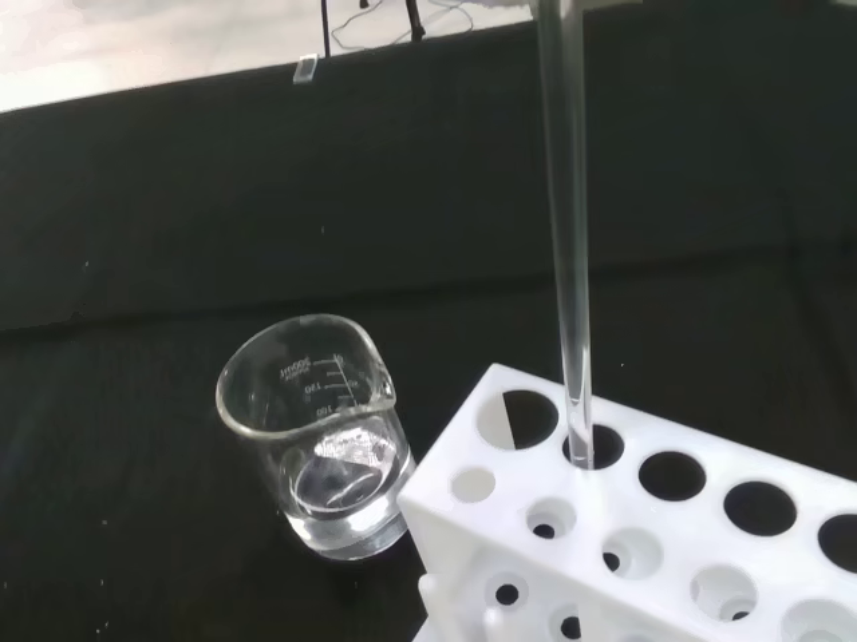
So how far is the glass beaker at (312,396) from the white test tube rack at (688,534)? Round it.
The actual distance between the glass beaker at (312,396) and the white test tube rack at (688,534) is close to 19cm.
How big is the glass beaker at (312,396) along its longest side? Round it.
The span of the glass beaker at (312,396) along its longest direction is 11cm.
